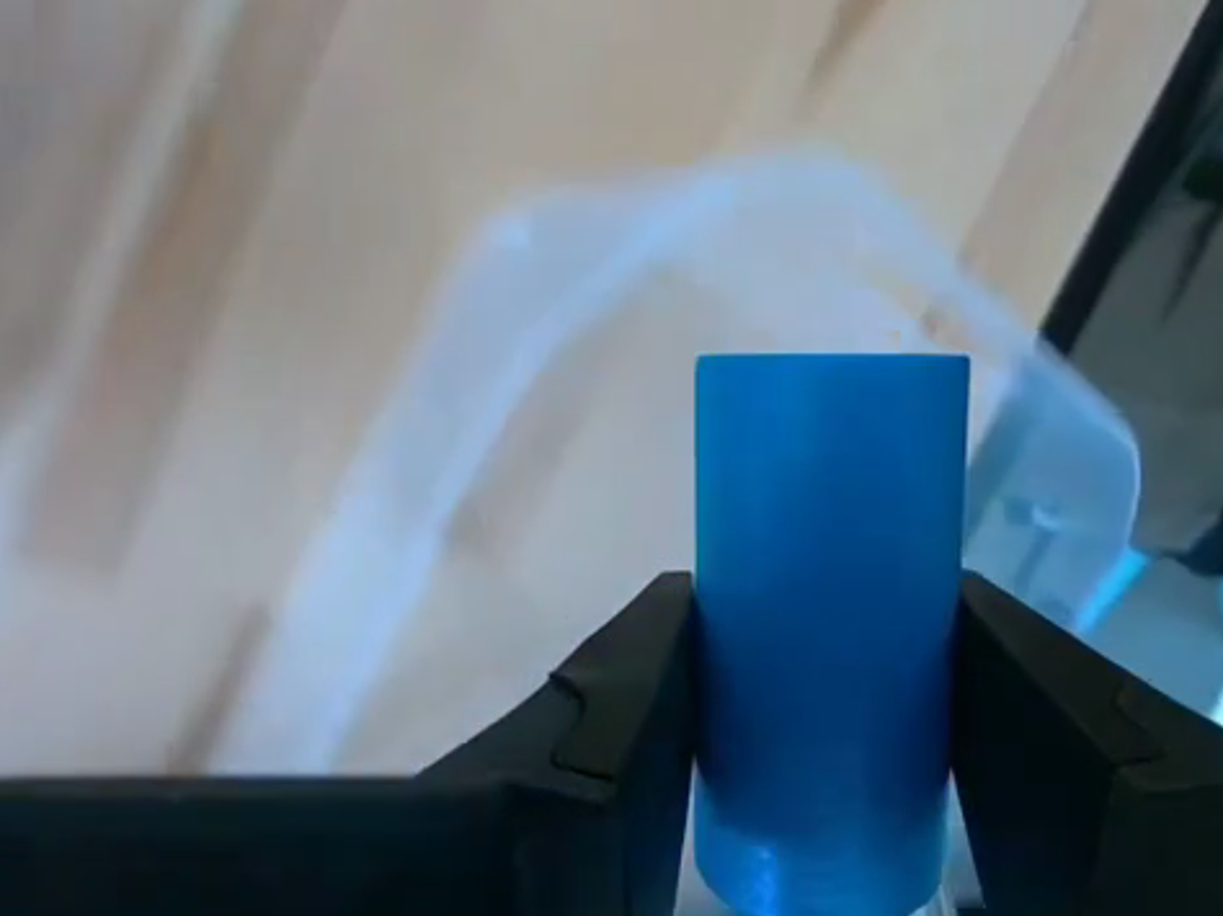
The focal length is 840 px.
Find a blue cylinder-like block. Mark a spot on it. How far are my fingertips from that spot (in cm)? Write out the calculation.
Where the fingertips would meet: pixel (818, 618), depth ~ 11.0 cm
Blue cylinder-like block: pixel (829, 429), depth ~ 8.4 cm
Forward = object depth - fingertip depth = 8.4 - 11.0 = -2.6 cm
Right of the fingertips ~ -0.1 cm
Down from the fingertips ~ -2.3 cm
Straight-line distance = sqrt(forward**2 + right**2 + down**2) = sqrt((-2.6)**2 + (-0.1)**2 + (-2.3)**2) = 3.5 cm
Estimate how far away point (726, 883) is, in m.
0.094
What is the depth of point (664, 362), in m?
0.212
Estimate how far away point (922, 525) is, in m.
0.087
